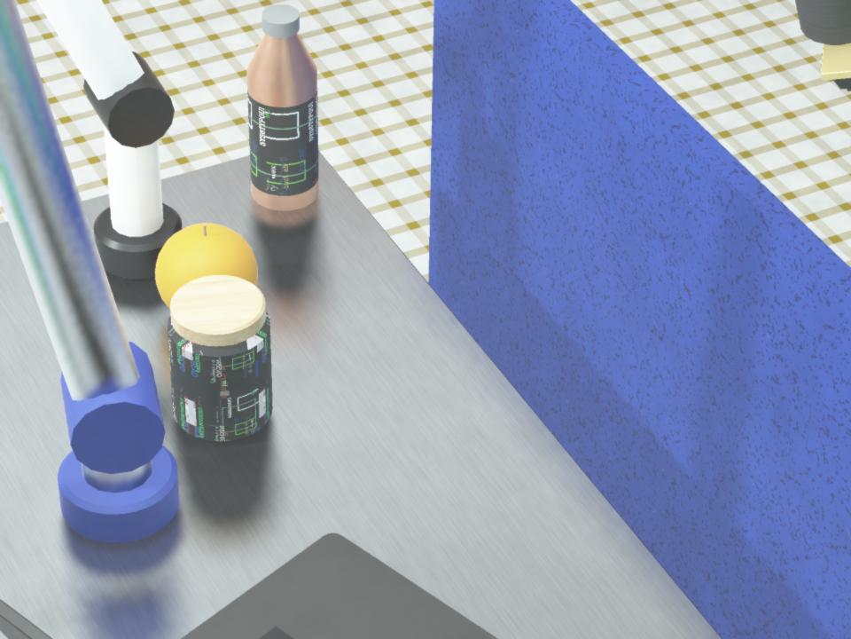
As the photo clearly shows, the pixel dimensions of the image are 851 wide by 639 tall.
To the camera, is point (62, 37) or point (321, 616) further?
point (62, 37)

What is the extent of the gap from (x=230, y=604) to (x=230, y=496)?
0.122 meters

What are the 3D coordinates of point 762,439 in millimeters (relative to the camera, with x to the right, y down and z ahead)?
(248, 88, 1823)

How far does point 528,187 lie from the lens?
6.790ft

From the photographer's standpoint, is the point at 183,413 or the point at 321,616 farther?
the point at 183,413

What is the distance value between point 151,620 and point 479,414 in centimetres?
31.6

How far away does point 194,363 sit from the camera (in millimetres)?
1786

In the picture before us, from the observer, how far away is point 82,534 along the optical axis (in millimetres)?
1751

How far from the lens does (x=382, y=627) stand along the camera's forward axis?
5.491ft

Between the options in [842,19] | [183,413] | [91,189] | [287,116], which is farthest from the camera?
[91,189]

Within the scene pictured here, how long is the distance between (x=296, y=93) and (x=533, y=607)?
0.508m

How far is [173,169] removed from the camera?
137.51 inches

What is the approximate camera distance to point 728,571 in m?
1.934

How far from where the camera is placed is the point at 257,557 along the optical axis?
1742mm

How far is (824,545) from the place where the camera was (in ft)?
5.851

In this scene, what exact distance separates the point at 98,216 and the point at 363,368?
10.34 inches

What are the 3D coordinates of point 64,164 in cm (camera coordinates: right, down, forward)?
(-23.0, -9.8, 157.8)
